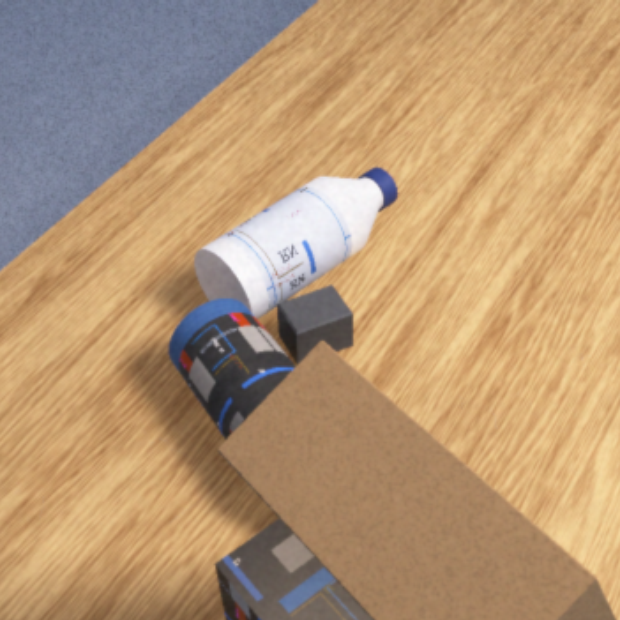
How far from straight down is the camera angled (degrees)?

44

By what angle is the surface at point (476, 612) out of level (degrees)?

25

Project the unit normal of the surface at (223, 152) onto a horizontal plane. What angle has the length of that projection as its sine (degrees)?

0

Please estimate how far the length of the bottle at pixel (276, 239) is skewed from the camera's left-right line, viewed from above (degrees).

43

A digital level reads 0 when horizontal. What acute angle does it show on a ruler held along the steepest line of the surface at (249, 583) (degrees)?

0

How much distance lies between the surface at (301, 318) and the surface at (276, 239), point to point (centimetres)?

5.7

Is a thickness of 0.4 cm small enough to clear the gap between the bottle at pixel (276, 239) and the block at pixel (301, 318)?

yes

